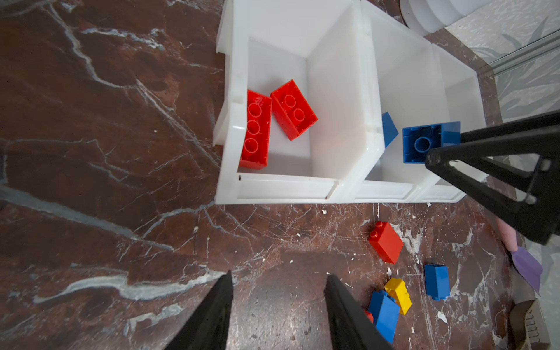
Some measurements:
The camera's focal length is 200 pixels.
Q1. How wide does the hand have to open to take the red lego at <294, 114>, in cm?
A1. About 3.7 centimetres

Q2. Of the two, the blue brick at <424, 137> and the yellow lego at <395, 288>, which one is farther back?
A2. The yellow lego

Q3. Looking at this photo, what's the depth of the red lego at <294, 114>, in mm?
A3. About 208 millimetres

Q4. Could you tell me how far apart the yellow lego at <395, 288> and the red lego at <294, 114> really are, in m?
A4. About 0.232 metres

